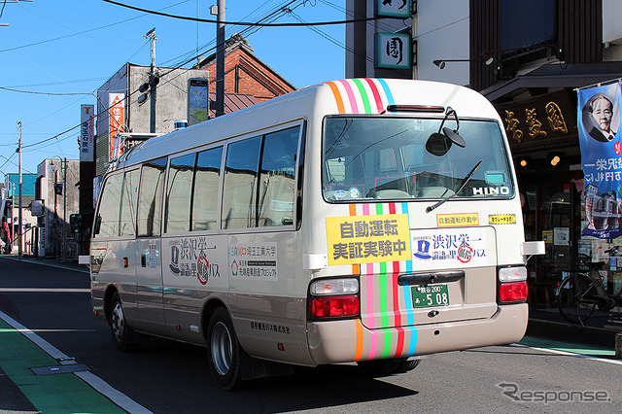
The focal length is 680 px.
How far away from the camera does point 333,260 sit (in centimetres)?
570

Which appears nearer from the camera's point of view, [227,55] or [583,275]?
[583,275]

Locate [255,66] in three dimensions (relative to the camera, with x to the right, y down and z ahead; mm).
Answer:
(-4040, -10152, 49312)

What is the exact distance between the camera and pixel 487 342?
6242mm

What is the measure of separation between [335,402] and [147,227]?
3924mm

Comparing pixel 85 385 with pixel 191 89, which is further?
pixel 191 89

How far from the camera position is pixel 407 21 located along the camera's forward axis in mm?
19078

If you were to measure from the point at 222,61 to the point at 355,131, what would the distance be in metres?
15.8

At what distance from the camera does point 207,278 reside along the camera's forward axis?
7383 millimetres

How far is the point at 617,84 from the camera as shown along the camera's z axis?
10.5 meters

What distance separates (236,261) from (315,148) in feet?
5.18

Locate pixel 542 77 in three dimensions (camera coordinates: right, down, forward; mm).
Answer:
(4181, -2340, 12305)

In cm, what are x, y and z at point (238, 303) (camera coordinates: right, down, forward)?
(-71, 95, 673)

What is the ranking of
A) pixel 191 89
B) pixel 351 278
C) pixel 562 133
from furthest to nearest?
pixel 191 89 → pixel 562 133 → pixel 351 278

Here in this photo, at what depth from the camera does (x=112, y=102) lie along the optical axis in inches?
1674

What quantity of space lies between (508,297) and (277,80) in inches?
1770

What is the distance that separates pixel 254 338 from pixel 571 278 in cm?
780

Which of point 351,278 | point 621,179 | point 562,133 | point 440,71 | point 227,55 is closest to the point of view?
point 351,278

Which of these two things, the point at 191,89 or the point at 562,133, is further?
the point at 191,89

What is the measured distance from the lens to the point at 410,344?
5902mm

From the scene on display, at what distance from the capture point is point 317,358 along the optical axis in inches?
223

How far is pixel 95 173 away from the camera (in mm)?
52000

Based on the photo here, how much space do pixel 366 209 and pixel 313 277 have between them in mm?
772
